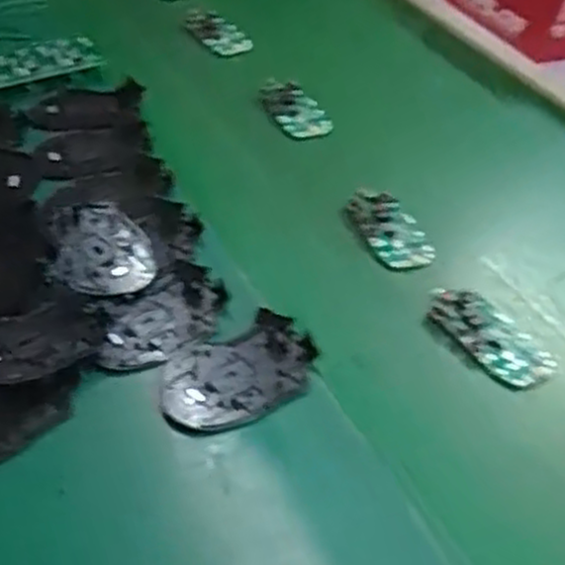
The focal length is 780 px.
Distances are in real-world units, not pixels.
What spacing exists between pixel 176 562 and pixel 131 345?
173 mm

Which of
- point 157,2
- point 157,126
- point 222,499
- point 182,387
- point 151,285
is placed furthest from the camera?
point 157,2

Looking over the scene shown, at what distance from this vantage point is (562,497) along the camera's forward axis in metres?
0.518

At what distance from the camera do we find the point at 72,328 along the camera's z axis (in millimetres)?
553

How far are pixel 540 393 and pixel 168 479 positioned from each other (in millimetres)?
266

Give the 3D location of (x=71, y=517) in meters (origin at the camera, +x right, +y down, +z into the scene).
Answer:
(-0.127, 0.142, 0.454)

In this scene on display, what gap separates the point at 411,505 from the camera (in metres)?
0.493

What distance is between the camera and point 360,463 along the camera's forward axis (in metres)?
0.509

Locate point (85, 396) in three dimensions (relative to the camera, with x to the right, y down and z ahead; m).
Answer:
(-0.135, 0.078, 0.523)

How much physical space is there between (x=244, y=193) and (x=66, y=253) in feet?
0.610

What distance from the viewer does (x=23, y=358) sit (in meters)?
0.517

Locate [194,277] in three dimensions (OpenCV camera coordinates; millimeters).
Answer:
(-70, -4, 612)

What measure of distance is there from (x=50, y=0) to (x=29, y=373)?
649 millimetres

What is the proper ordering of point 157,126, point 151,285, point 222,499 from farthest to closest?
1. point 157,126
2. point 151,285
3. point 222,499

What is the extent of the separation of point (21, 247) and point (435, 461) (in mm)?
350

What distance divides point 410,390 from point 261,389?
10.2 centimetres

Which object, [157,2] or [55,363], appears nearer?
[55,363]

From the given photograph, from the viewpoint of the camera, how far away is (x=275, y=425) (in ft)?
1.721

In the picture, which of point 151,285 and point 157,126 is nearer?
point 151,285

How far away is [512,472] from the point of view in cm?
52.4

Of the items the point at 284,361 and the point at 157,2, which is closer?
the point at 284,361

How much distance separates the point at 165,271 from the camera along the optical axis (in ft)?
2.019

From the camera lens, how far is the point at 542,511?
19.94 inches
